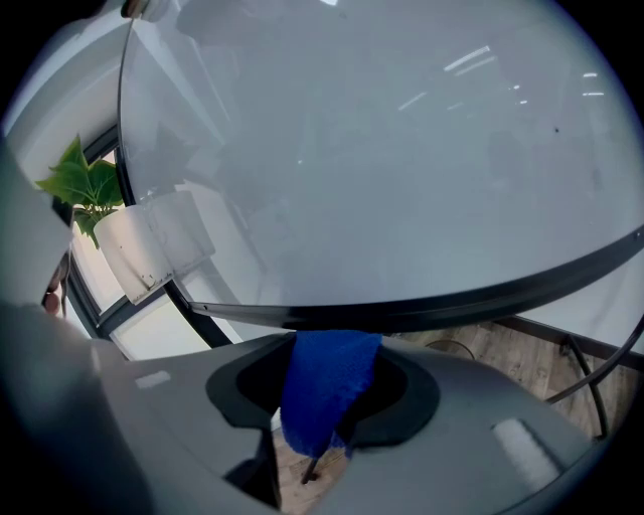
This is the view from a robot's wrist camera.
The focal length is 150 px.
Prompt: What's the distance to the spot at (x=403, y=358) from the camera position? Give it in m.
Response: 0.062 m.

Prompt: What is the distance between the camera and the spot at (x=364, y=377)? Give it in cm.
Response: 6.5 cm.

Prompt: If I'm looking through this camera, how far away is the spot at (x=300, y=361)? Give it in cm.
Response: 7.8 cm.

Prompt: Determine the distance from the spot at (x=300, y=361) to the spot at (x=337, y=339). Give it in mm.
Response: 26 mm.

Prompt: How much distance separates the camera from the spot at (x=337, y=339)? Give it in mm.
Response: 80 mm.

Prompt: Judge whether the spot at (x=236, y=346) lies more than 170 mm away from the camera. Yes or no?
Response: No.

